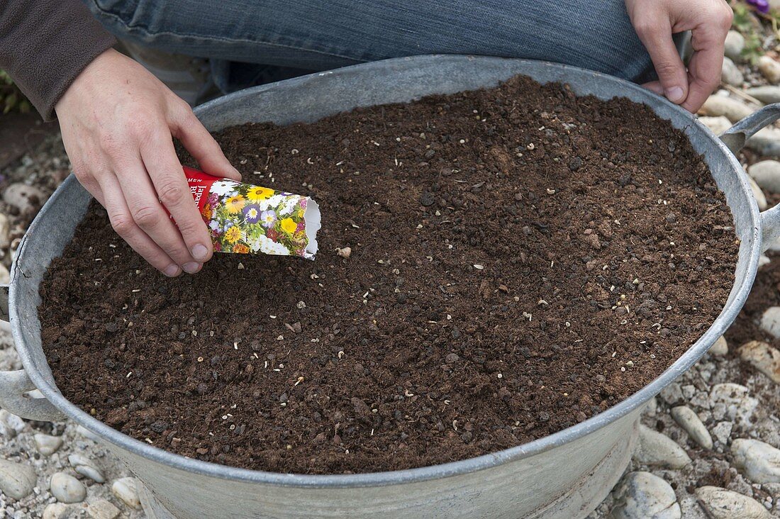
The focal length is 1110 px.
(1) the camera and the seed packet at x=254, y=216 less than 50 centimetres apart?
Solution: no
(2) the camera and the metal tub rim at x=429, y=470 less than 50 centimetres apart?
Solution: no
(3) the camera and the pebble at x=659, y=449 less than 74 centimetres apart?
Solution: no
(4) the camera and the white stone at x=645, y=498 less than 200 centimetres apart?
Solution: yes
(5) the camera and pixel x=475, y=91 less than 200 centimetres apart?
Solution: yes
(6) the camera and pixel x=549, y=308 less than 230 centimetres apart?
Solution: yes
